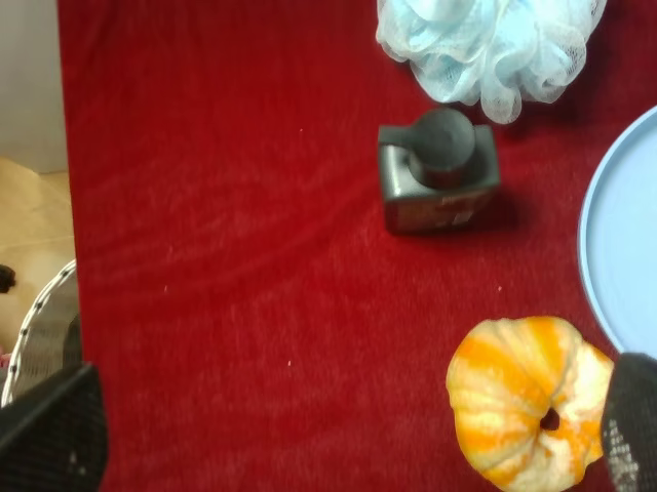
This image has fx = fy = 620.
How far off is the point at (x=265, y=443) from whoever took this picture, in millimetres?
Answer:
Around 416 mm
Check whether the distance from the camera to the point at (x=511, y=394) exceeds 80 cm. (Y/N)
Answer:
N
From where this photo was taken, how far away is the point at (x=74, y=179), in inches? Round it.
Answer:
Around 18 in
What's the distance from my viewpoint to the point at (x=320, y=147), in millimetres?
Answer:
Around 455 mm
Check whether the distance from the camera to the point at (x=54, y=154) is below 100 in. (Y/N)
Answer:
Y
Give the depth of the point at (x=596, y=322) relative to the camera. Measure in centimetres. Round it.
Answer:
Around 41 cm
